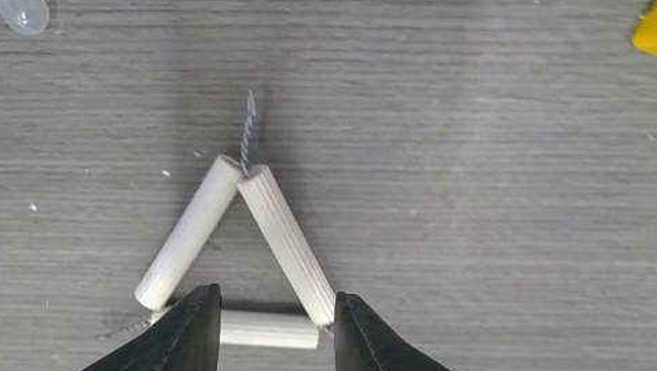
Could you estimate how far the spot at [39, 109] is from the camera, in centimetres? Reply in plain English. In this image, the depth of the spot at [39, 109] is roughly 17.7 centimetres.
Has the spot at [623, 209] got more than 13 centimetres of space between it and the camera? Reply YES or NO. YES
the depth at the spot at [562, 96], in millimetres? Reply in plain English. In this image, the depth of the spot at [562, 96] is roughly 186 millimetres.
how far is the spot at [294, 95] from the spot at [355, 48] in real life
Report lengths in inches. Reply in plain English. As the crow flies, the spot at [355, 48] to the spot at [294, 95] is 0.9 inches.
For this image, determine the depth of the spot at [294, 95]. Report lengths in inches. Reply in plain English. The spot at [294, 95] lies at roughly 7.1 inches from the camera.
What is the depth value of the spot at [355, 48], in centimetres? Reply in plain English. Seen from the camera, the spot at [355, 48] lies at a depth of 17.8 centimetres.
